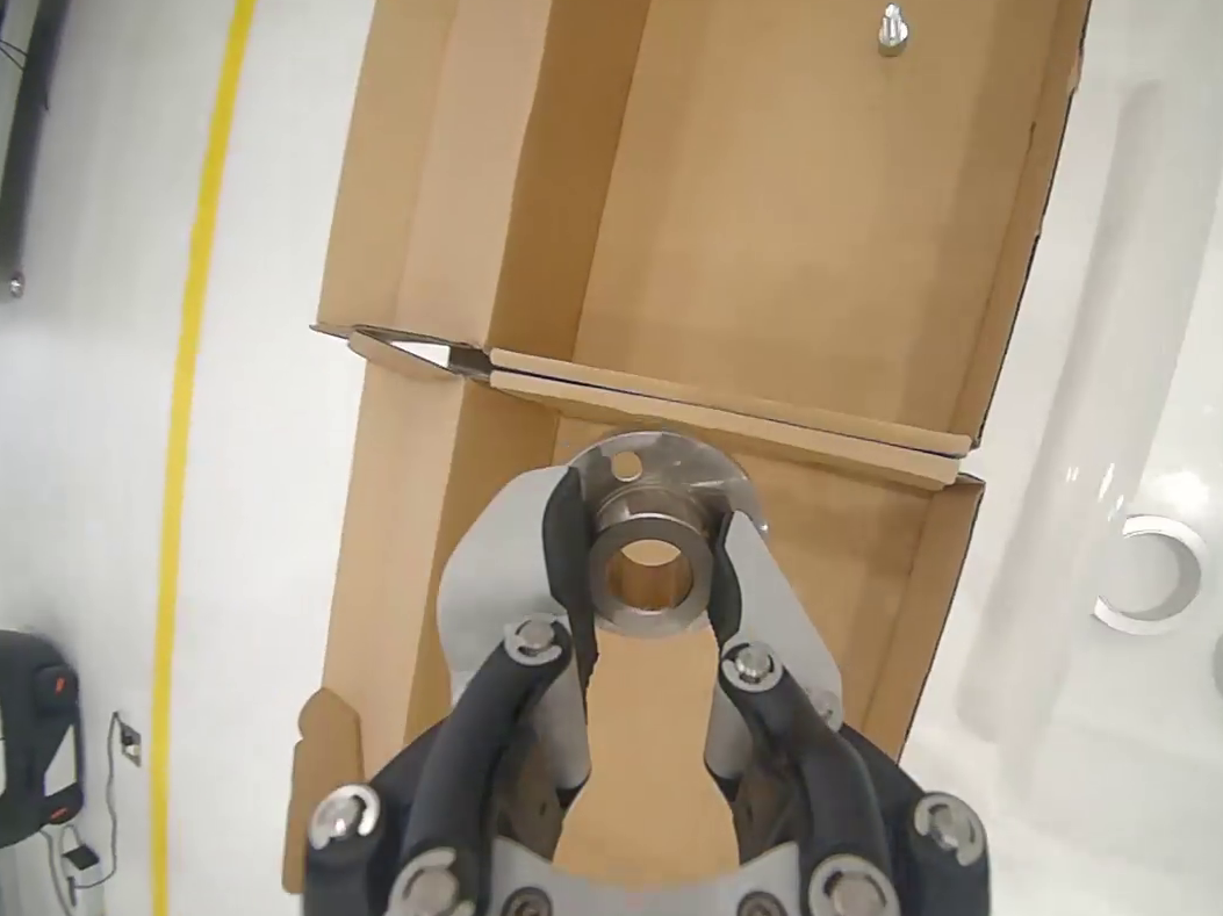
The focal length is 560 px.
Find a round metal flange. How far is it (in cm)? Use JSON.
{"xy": [659, 493], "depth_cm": 12.4}
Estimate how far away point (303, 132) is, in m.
1.336
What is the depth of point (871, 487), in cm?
26.3
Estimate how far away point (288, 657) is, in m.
1.466
